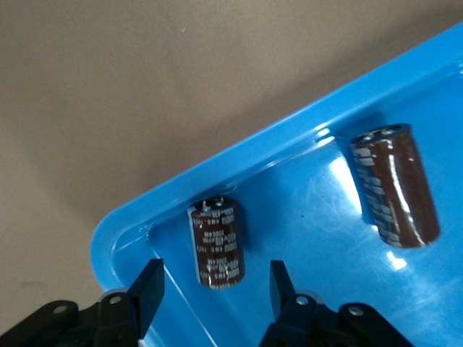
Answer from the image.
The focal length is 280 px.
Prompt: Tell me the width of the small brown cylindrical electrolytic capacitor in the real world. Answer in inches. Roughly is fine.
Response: 1 inch

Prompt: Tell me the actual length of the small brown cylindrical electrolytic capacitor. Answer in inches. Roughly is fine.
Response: 2 inches

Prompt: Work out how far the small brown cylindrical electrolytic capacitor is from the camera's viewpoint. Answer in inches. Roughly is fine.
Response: 6 inches

